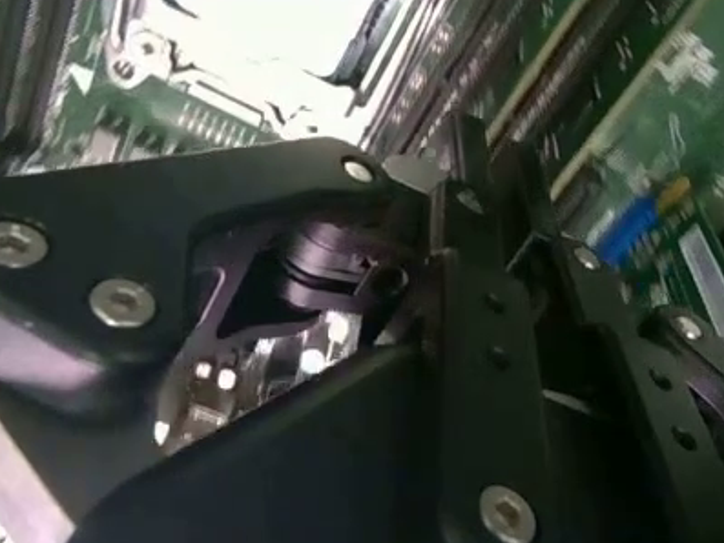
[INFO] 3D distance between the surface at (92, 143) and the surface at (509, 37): 0.12m
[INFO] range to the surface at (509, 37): 0.17m
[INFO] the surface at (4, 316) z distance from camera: 0.07m
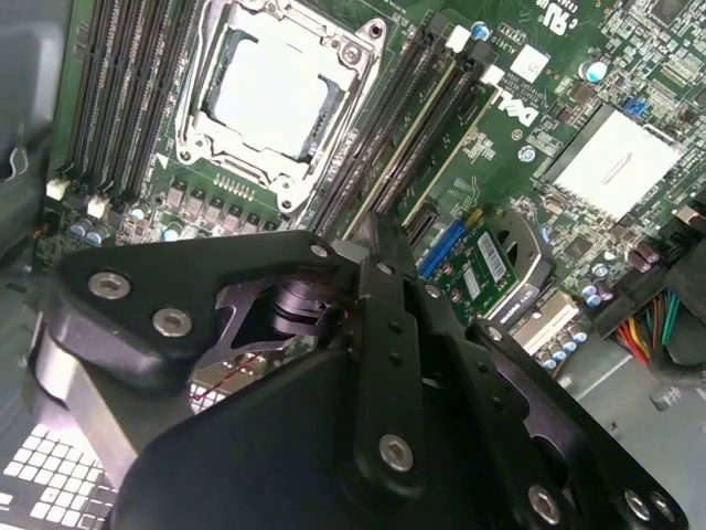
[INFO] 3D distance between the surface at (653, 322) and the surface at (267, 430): 0.24m
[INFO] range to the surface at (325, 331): 0.12m
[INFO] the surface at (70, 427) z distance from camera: 0.08m
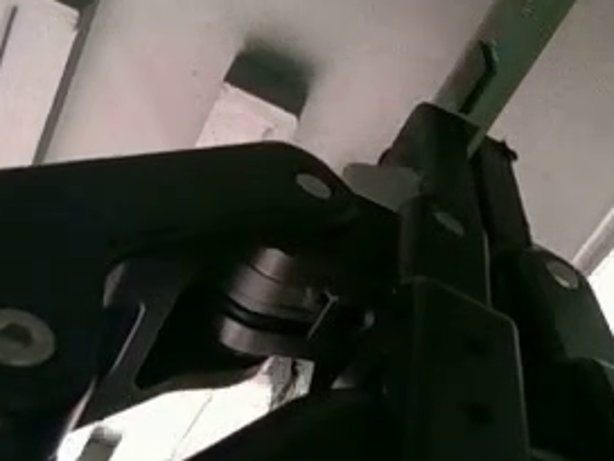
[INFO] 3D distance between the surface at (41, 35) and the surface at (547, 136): 0.11m
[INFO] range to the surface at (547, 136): 0.19m
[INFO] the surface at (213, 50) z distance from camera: 0.19m
